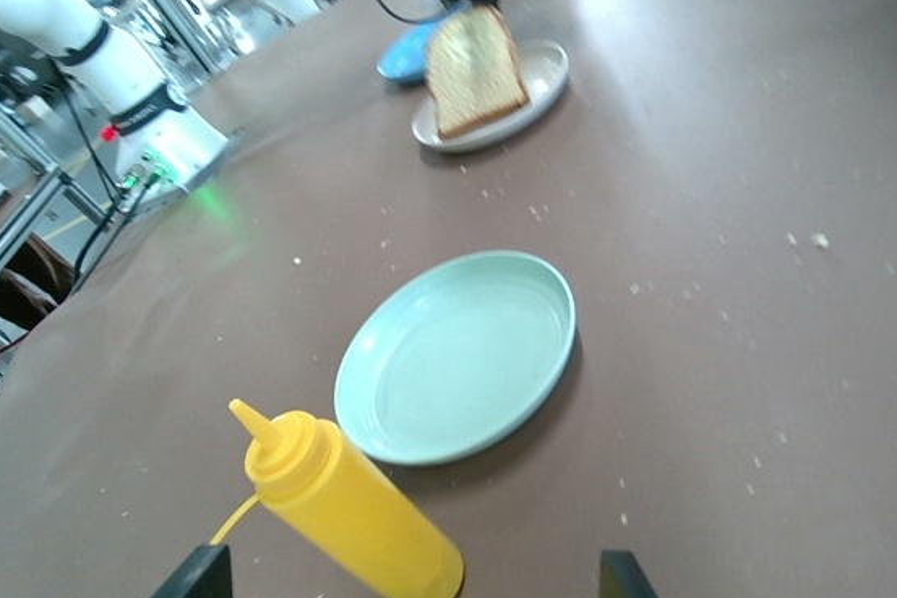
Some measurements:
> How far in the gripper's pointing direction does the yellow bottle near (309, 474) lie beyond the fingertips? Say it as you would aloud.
eleven centimetres
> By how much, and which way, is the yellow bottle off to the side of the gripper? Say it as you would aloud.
five centimetres left
